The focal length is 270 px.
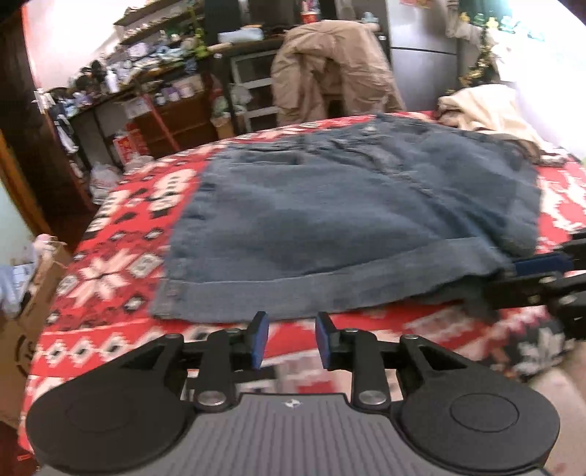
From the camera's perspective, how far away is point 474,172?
0.262 meters

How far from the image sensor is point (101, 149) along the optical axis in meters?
1.740

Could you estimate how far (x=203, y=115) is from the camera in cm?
146.5

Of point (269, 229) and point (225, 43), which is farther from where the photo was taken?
point (225, 43)

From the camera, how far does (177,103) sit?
4.503ft

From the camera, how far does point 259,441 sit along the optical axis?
0.045 meters

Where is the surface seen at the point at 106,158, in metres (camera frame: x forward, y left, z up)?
(1.797, 1.567, 0.816)

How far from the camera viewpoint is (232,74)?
1.491 m

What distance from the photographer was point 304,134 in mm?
399

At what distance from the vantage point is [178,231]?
25.1cm

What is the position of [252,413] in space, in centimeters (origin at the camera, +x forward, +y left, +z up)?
(5.4, 0.9, -3.6)

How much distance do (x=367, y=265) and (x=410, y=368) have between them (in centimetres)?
13.1

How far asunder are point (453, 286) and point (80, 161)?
2207 millimetres

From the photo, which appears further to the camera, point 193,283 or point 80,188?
point 80,188

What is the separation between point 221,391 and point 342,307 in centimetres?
13.6

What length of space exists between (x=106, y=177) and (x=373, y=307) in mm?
2042

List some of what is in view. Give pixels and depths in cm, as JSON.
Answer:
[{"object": "red patterned blanket", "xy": [121, 264], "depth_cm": 27.4}]

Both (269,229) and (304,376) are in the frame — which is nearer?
(304,376)
